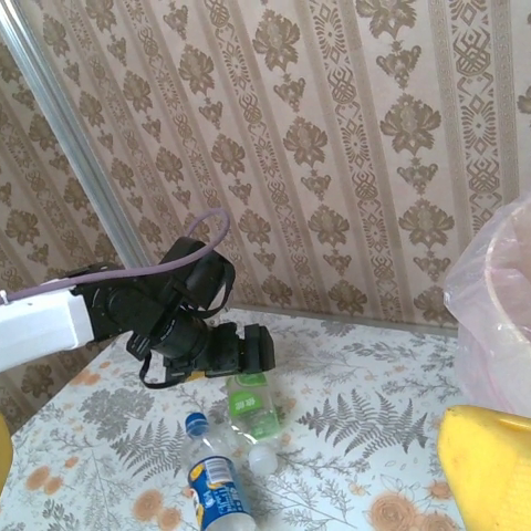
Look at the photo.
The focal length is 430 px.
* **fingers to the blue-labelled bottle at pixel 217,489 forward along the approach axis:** 0.24 m
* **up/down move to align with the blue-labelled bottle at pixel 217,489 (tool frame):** down 0.34 m
